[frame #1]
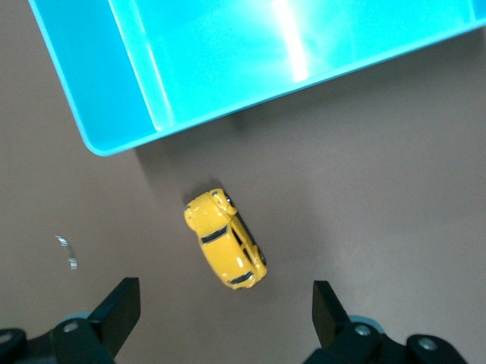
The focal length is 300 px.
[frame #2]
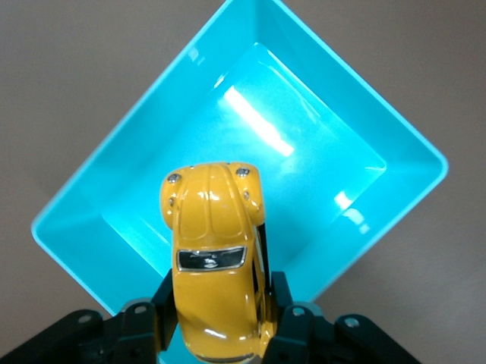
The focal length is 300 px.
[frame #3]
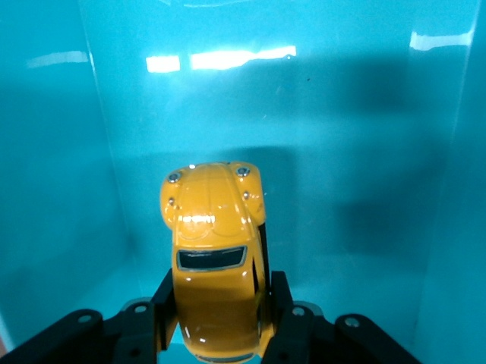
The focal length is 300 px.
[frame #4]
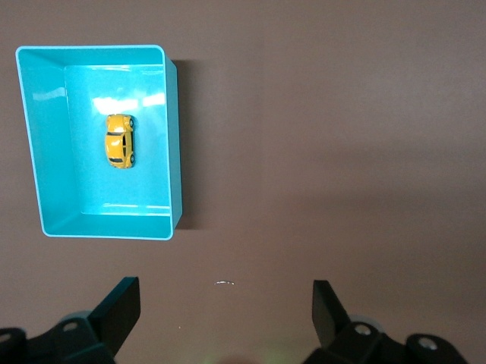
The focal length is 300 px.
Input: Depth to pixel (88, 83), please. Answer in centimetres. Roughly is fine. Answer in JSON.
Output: {"value_cm": 56}
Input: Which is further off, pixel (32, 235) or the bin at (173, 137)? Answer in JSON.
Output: {"value": "pixel (32, 235)"}
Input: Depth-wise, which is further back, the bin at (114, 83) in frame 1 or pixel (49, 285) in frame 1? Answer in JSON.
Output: {"value": "pixel (49, 285) in frame 1"}
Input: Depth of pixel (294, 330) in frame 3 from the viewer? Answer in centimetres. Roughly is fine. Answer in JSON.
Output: {"value_cm": 10}
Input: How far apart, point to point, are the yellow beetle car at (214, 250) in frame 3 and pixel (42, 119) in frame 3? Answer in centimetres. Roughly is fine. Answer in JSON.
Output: {"value_cm": 11}
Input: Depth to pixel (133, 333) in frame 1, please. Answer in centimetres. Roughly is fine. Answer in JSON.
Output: {"value_cm": 35}
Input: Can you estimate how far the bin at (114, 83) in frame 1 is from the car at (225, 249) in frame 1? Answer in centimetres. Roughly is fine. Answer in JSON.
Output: {"value_cm": 17}
